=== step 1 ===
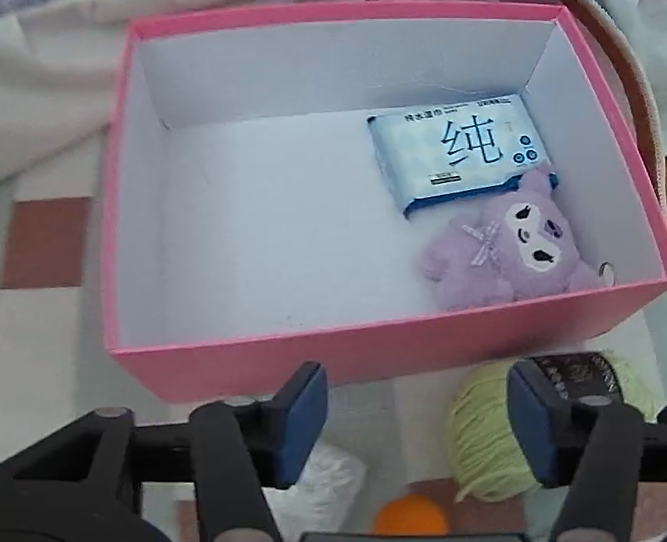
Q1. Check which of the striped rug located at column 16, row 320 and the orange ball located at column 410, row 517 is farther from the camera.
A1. The striped rug

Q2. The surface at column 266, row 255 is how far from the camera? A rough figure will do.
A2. 15 in

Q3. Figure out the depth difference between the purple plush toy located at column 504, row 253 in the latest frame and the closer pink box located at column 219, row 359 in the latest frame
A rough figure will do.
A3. 3 in

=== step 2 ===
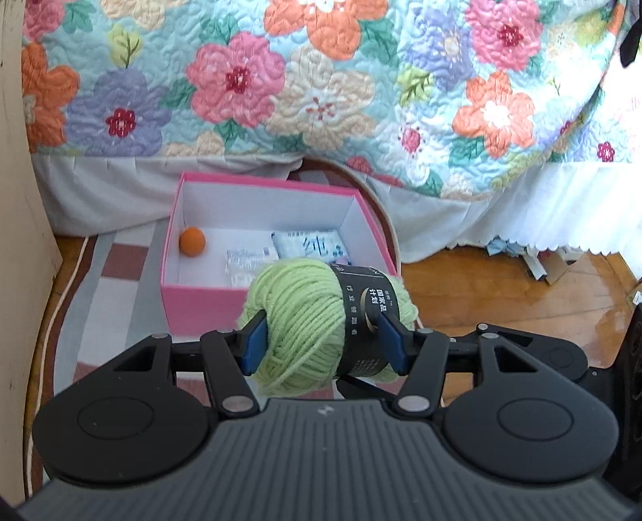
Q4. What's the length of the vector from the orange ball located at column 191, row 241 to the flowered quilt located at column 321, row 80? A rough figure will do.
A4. 12 in

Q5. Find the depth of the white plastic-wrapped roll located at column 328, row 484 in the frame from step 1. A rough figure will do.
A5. 12 in

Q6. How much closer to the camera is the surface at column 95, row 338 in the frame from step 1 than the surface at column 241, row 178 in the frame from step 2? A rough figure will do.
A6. 3 in

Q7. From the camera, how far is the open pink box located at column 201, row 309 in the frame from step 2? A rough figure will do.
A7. 12 in

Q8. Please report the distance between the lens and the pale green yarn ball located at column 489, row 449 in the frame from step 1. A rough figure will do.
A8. 11 in

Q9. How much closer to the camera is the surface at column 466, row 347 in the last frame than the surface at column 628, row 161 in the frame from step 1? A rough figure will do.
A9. 8 in

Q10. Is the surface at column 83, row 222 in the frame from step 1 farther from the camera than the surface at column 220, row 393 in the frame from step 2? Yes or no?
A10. Yes

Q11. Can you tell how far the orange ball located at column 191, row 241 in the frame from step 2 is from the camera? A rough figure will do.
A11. 16 in

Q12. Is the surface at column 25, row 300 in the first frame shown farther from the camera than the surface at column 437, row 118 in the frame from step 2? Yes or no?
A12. No

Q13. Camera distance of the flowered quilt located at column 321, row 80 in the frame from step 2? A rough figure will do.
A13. 14 in

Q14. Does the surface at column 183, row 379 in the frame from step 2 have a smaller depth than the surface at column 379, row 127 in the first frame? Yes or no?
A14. Yes

